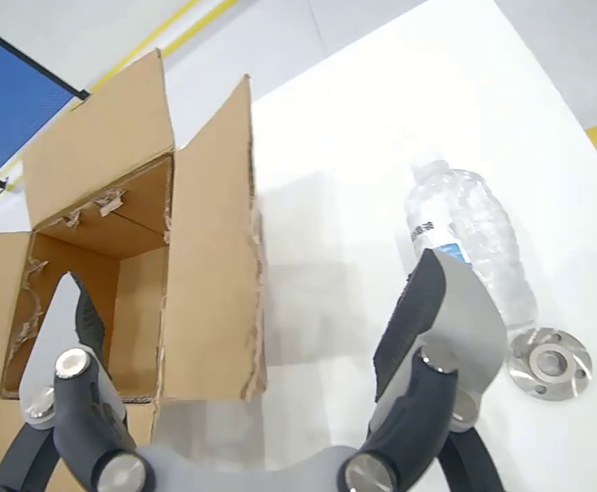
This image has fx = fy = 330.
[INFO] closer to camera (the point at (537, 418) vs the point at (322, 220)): the point at (537, 418)
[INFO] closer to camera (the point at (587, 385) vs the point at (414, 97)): the point at (587, 385)
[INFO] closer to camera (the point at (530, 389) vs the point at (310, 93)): the point at (530, 389)
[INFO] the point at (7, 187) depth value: 96.4 inches
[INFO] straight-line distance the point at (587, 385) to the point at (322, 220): 10.8 inches
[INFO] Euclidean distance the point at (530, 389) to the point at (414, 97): 12.3 inches
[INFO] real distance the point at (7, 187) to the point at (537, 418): 134.7 inches
